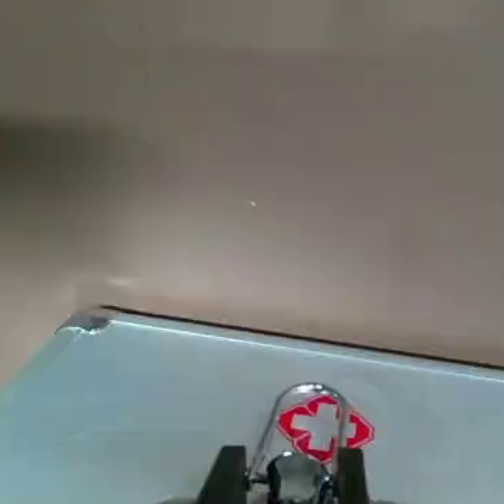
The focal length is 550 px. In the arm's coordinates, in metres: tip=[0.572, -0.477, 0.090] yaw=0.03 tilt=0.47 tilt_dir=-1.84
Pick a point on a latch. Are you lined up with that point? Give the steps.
Latch: pixel (294, 494)
Where the gripper would land: (293, 476)
Error right in the picture ≈ 0.002 m
Error up in the picture ≈ 0.002 m
Picture right, in the arm's axes = (cos(yaw), sin(yaw)) = (cos(0.03), sin(0.03)) = (1.000, 0.030)
Picture up, in the arm's axes = (-sin(yaw), cos(yaw)) = (-0.030, 1.000)
Move = error right × picture right + error up × picture up = 0.002 × (1.000, 0.030) + 0.002 × (-0.030, 1.000) = (0.002, 0.002) m
Goal = tip + move = (0.572, -0.477) + (0.002, 0.002) = (0.574, -0.475) m
Distance to move = √(0.002² + 0.002²) = 0.003 m
Lined up (within 0.02 m)? 0.003 < 0.02, so yes
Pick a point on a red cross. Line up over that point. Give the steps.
Red cross: pixel (323, 428)
Where the gripper would land: (293, 476)
Error right in the picture ≈ 0.004 m
Error up in the picture ≈ -0.013 m (measured in the arm's xy plane; from this camera angle, the point appears above the landing spot)
Picture right, in the arm's axes = (cos(yaw), sin(yaw)) = (cos(0.03), sin(0.03)) = (1.000, 0.030)
Picture up, in the arm's axes = (-sin(yaw), cos(yaw)) = (-0.030, 1.000)
Move = error right × picture right + error up × picture up = 0.004 × (1.000, 0.030) + (-0.013) × (-0.030, 1.000) = (0.004, -0.013) m
Goal = tip + move = (0.572, -0.477) + (0.004, -0.013) = (0.576, -0.490) m
Distance to move = √(0.004² + (-0.013)²) = 0.014 m
Lined up before moving (within 0.02 m)? 0.014 < 0.02, so yes
